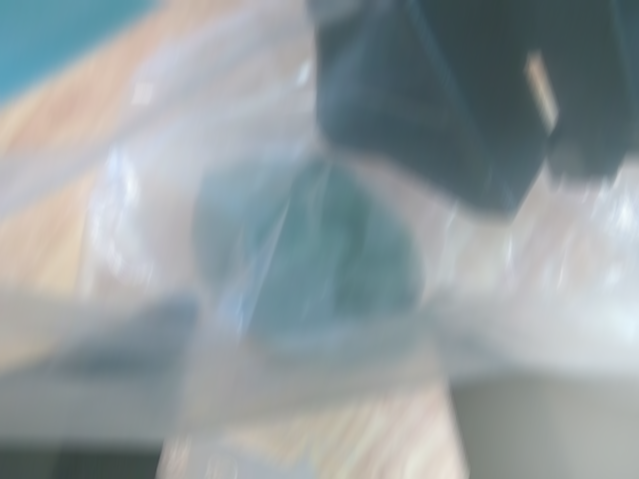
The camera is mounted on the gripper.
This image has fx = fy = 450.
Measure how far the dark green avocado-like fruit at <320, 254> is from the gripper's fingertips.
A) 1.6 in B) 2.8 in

A) 1.6 in

